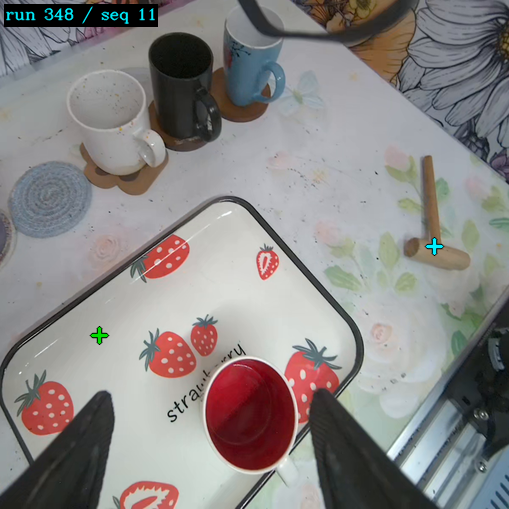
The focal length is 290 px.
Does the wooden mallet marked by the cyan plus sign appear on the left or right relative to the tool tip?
For the wooden mallet marked by the cyan plus sign, it's right.
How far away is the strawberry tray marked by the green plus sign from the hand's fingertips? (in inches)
11.0in from the fingertips.
